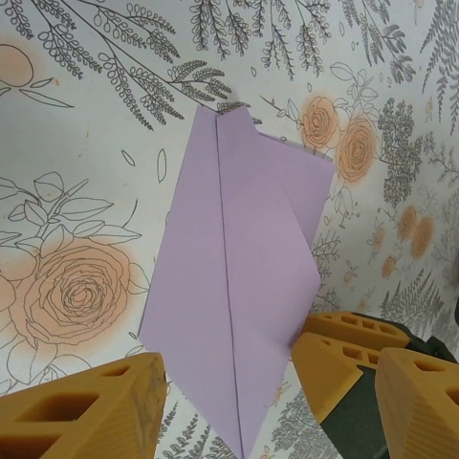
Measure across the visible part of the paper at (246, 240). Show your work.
Actual size ≈ 14.8 cm
Opposite edges: (201, 413), (273, 140)
Apparent size = √((273 - 201)² + (413 - 140)²) = 282 px
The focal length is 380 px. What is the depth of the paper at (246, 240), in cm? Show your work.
Distance = focal length × actual size / apparent size = 380 × 14.8 / 282 = 19.9 cm
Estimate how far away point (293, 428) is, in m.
0.274
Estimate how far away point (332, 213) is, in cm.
23.3
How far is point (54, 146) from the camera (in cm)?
11.9
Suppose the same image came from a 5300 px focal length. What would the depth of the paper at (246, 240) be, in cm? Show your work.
Distance = focal length × actual size / apparent size = 5300 × 14.8 / 282 = 278.2 cm
